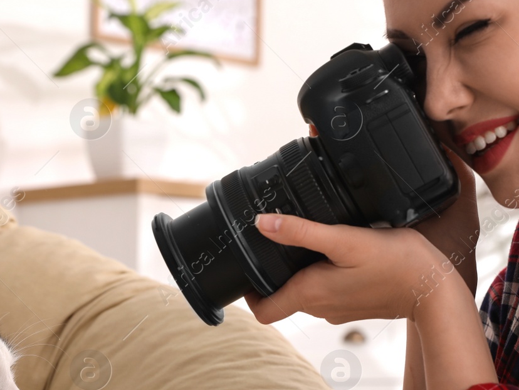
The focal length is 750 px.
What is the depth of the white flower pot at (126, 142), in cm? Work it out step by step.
Opposite edges: (86, 144), (166, 144)
Physical size ≈ 21.2 cm
Size in the image = 166 - 86 = 80 px
Distance from the camera = focal length × physical size / size in the image = 750 × 21.2 / 80 = 198.8 cm
